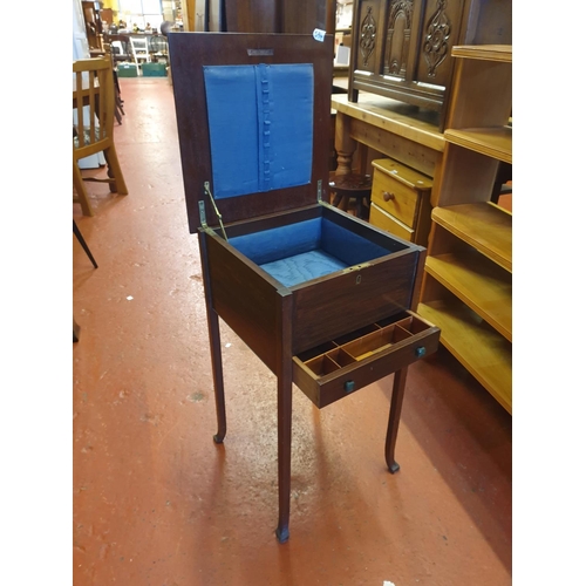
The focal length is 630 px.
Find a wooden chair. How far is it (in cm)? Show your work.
Pixel: (94, 125)
Opposite edges: (93, 59), (93, 215)
Size in the image = 215 - 59 = 156 px
Real size: about 86.5 cm
Distance = focal length * real size / size in the image = 630 * 86.5 / 156 = 349.3 cm
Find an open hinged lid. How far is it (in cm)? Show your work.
Pixel: (251, 122)
Opposite edges: (246, 218), (256, 35)
Size in the image = sqrt((256 - 246)^2 + (218 - 35)^2) = 183 px
Real size: about 43.0 cm
Distance = focal length * real size / size in the image = 630 * 43.0 / 183 = 148.0 cm
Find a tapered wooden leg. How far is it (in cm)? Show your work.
Pixel: (285, 414)
Opposite edges: (283, 543), (285, 294)
Size in the image = sqrt((285 - 283)^2 + (543 - 294)^2) = 249 px
Real size: about 55.4 cm
Distance = focal length * real size / size in the image = 630 * 55.4 / 249 = 140.2 cm
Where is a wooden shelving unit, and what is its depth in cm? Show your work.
Pixel: (474, 222)
Opposite edges: (477, 46), (495, 397)
Size in the image = sqrt((495 - 477)^2 + (397 - 46)^2) = 351 px
Real size: about 111.1 cm
Distance = focal length * real size / size in the image = 630 * 111.1 / 351 = 199.4 cm
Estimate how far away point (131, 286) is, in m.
2.746
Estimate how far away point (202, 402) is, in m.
2.038
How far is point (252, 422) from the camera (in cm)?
196.2
